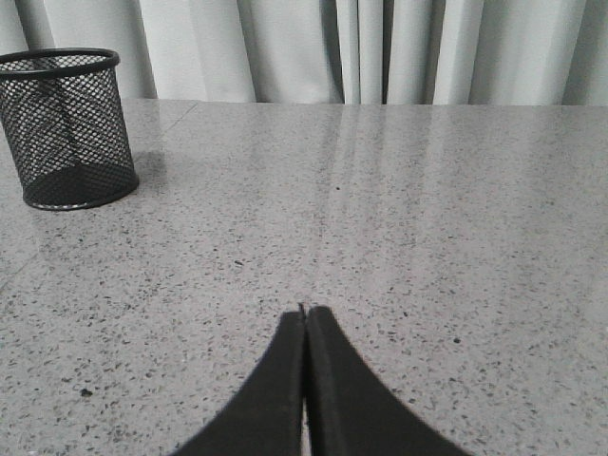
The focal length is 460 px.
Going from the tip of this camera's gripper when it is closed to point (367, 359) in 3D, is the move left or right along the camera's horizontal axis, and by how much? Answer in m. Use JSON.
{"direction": "right", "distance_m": 0.026}

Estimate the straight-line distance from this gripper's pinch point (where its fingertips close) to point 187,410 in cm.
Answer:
9.1

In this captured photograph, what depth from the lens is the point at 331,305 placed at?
23.7 cm

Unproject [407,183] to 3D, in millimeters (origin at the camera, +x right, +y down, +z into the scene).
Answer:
(79, -27, 369)

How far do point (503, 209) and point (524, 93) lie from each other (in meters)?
0.33

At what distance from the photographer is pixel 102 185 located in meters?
0.34

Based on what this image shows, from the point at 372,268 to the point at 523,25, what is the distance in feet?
1.45

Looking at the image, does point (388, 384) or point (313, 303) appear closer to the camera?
point (388, 384)

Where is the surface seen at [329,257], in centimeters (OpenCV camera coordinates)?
(1.3, 2.4, 27.6)

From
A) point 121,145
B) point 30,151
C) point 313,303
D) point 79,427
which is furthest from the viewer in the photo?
point 121,145

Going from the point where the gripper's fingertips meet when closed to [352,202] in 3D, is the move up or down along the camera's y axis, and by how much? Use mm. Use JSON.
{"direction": "up", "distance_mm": 43}

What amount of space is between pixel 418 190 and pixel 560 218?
0.10m

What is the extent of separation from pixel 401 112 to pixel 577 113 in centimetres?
19.9

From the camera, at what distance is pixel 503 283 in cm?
25.4

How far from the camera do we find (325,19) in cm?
58.1

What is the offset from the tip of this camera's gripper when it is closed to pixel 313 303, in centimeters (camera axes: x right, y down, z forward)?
(0.2, 1.2, 12.2)

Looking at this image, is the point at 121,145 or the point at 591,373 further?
the point at 121,145

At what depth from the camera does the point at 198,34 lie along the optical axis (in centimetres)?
56.4

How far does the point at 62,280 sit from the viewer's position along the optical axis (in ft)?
0.84

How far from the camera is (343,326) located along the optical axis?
22.4 cm

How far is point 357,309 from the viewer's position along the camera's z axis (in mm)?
235

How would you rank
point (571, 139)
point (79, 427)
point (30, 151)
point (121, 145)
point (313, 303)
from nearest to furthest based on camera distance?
point (79, 427), point (313, 303), point (30, 151), point (121, 145), point (571, 139)

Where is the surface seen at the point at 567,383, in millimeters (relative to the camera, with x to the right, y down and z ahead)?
(107, 68, 193)

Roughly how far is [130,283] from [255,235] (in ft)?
0.27

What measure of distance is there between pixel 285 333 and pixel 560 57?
1.922 ft

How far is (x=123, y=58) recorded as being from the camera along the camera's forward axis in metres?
0.60

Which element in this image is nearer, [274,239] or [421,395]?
[421,395]
